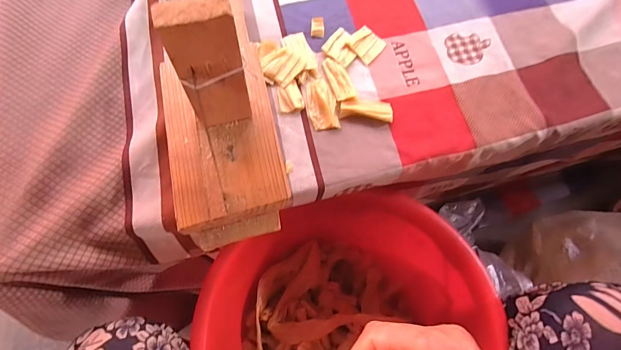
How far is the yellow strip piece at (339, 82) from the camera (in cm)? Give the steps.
Edges: (328, 57), (348, 99)
True size ≈ 4.7 cm
Apparent size = sqrt((348 - 328)^2 + (99 - 57)^2) = 47 px
Focal length ≈ 340 px
Depth = focal length * true size / apparent size = 340 * 4.7 / 47 = 34.0 cm
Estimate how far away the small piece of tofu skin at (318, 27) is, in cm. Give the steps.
Edges: (317, 16), (317, 38)
True size ≈ 2.3 cm
Apparent size = 38 - 16 = 22 px
Depth = focal length * true size / apparent size = 340 * 2.3 / 22 = 35.5 cm
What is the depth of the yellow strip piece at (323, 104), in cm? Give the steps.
Edges: (317, 78), (325, 130)
True size ≈ 5.2 cm
Apparent size = sqrt((325 - 317)^2 + (130 - 78)^2) = 53 px
Depth = focal length * true size / apparent size = 340 * 5.2 / 53 = 33.4 cm
